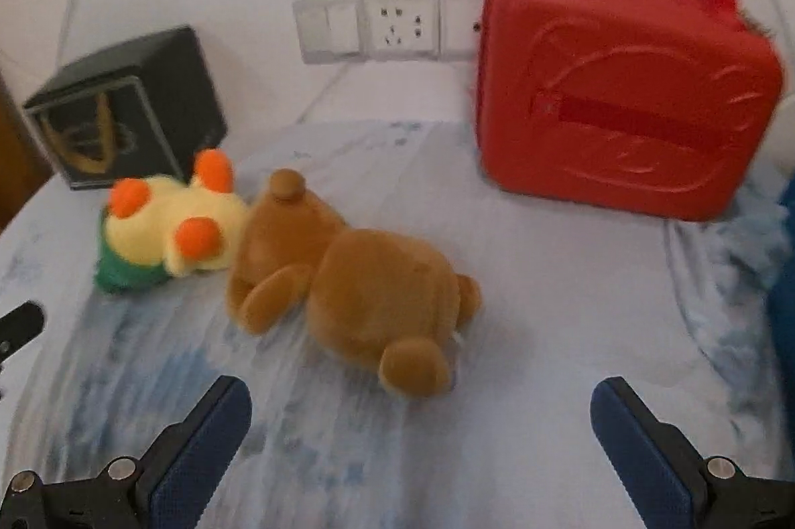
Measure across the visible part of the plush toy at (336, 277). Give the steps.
Actual size ~ 15.2 cm
Endpoints: (241, 239), (458, 327)
Size in pixels = sqrt((458 - 241)**2 + (327 - 239)**2) = 234 px
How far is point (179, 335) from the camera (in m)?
0.336
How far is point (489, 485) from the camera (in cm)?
25.8
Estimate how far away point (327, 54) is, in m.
0.444
